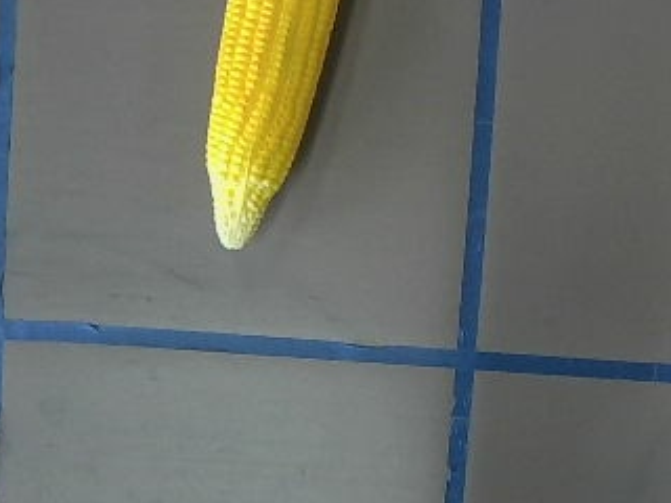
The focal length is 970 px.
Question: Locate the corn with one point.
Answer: 284,34

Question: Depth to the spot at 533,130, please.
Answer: 484 mm

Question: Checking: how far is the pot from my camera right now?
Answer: not visible

